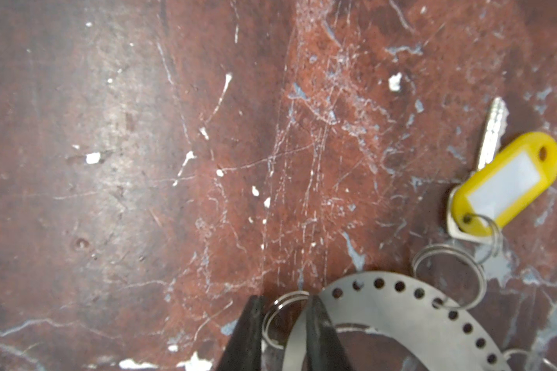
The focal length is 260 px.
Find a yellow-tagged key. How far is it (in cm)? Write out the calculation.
Location: (518, 176)
Edges: (459, 226), (555, 142)
Apparent size = √((555 − 459)² + (226 − 142)²) = 128 px
Physical size ≈ 4.9 cm
Distance = focal length × physical size / apparent size = 260 × 4.9 / 128 = 10.0 cm
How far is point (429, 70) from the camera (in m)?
0.101
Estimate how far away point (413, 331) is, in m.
0.101
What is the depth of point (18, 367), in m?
0.098
